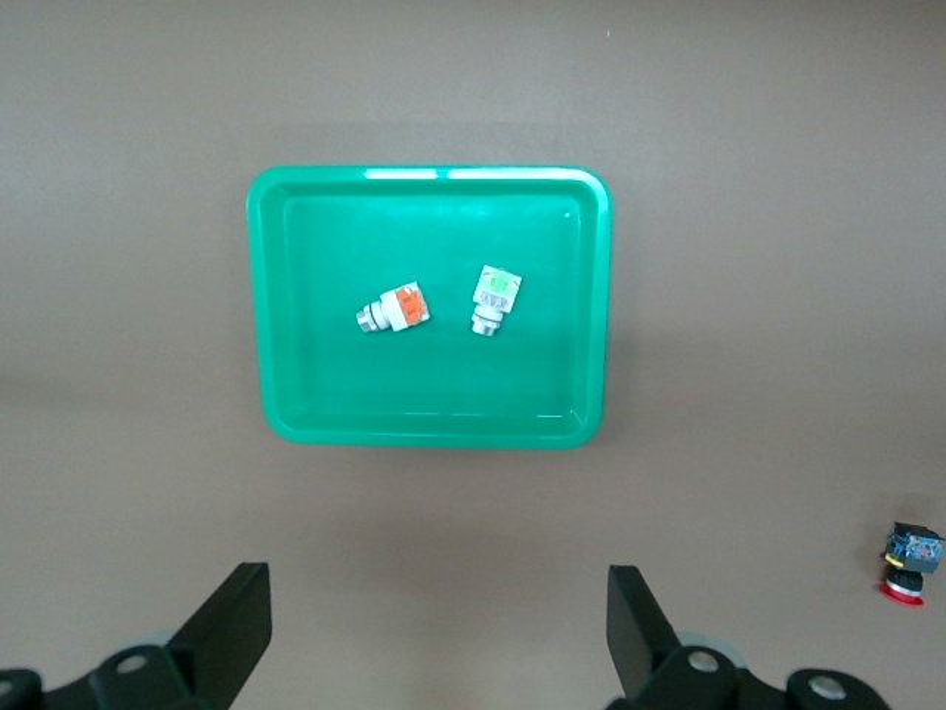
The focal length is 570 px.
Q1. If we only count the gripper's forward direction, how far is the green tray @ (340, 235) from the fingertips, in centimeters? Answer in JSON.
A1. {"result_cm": 40.3}

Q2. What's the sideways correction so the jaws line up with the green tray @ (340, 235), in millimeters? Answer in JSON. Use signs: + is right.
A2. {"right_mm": -123}

